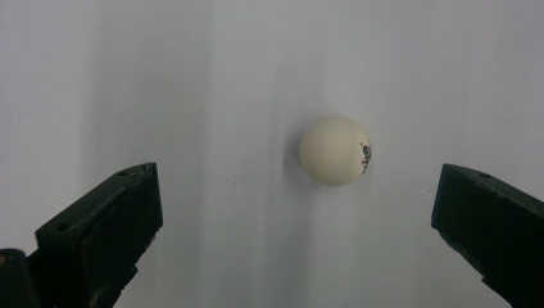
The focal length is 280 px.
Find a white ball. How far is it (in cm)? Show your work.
Pixel: (335, 144)
Endpoints: (300, 151), (370, 151)
Apparent span = 370 - 300 = 70 px
Actual span ≈ 3.7 cm
Distance from the camera = focal length × actual span / apparent span = 280 × 3.7 / 70 = 14.8 cm
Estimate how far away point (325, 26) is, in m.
0.181
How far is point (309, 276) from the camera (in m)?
0.187
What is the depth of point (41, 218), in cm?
19.9
